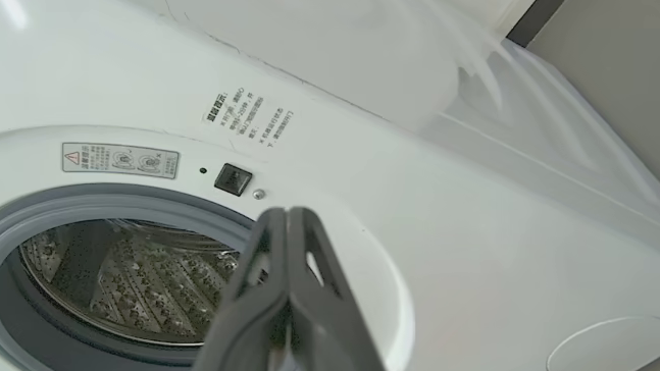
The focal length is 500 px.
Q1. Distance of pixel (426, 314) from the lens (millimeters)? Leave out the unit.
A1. 442

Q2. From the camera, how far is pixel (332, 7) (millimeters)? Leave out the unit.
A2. 444

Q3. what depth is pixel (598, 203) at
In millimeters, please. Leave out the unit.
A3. 423

